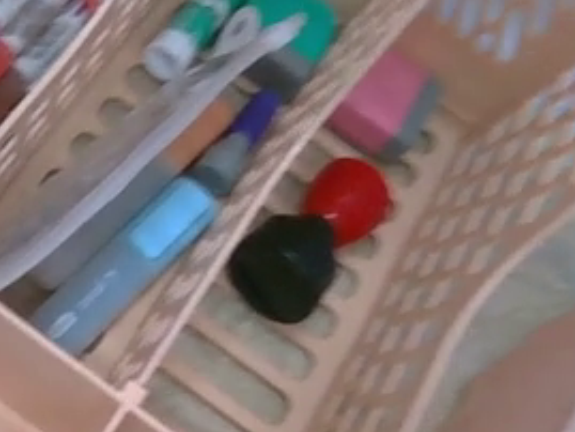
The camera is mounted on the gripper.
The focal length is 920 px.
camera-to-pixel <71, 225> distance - 11.6 in
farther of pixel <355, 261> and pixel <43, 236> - pixel <355, 261>
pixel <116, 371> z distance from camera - 13.1 in
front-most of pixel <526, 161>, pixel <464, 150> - pixel <526, 161>
